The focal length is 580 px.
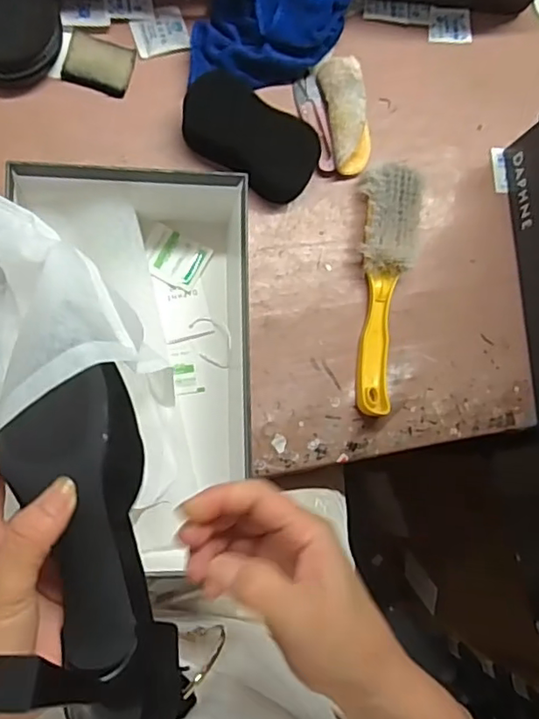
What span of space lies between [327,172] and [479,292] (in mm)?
183

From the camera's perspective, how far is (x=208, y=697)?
0.38 meters

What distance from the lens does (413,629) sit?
1240 millimetres

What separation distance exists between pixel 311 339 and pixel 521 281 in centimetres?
21.6

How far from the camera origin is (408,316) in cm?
56.3

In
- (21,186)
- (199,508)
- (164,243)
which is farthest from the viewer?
(164,243)

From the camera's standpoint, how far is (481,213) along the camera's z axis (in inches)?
23.41

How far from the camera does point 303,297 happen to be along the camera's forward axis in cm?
54.0

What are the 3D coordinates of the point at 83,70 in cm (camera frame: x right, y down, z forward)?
(-16.6, -25.5, 51.8)

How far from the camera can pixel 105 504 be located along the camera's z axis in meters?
0.27

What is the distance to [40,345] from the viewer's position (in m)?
0.31

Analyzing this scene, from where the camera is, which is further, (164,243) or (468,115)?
(468,115)

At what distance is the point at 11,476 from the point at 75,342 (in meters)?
0.08

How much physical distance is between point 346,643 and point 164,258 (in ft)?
1.15

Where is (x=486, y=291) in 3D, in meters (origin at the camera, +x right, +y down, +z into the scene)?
(0.204, -0.063, 0.583)

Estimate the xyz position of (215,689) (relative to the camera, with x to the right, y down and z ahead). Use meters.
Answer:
(-0.036, 0.222, 0.377)

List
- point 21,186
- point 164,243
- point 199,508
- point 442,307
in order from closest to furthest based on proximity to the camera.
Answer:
1. point 199,508
2. point 21,186
3. point 164,243
4. point 442,307

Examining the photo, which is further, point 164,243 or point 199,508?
point 164,243

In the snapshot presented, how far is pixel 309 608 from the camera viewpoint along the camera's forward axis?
0.866 ft

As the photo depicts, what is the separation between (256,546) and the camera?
0.32 meters

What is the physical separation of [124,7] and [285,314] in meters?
0.32

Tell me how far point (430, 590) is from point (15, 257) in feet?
3.20

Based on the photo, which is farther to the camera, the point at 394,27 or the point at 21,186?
the point at 394,27
